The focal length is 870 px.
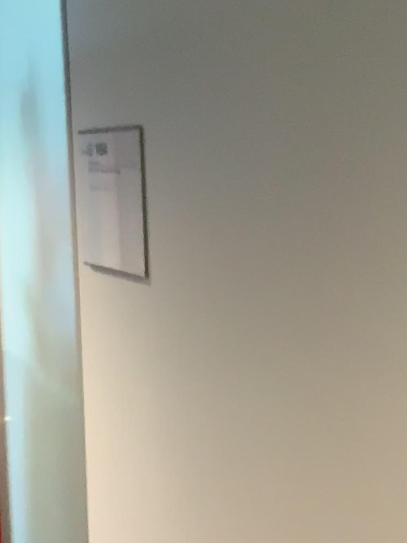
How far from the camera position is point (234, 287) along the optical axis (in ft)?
3.33

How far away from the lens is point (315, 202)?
2.84 ft

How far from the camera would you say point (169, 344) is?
3.85 feet

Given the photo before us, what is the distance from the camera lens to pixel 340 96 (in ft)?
2.67

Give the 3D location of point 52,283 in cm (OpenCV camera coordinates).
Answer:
(-27, 2, 157)

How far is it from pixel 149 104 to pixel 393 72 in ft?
1.57

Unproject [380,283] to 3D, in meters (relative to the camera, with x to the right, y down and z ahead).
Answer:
(0.16, 0.01, 0.79)

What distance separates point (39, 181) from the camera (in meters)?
1.56

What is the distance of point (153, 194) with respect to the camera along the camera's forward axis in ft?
3.83

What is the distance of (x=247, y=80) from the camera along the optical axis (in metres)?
0.95

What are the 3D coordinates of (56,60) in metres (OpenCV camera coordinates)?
(-0.24, -0.35, 1.44)

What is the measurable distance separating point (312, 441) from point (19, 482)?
1.06 metres

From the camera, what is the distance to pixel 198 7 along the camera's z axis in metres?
1.02

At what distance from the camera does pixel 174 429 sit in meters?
1.19
